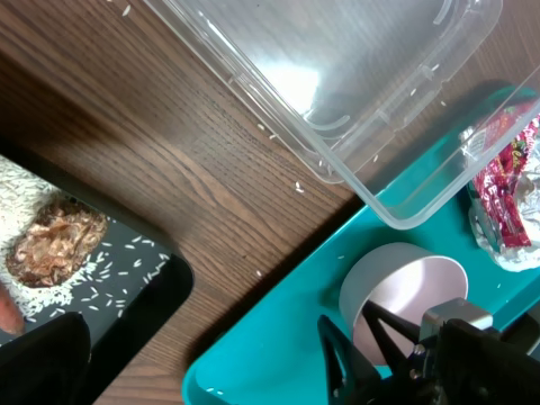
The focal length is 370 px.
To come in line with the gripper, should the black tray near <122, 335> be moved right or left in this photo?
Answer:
right
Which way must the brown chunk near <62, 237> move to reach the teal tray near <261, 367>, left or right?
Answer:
right
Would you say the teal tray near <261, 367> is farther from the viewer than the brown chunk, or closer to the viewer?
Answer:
farther
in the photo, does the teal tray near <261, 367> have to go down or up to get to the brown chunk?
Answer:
up
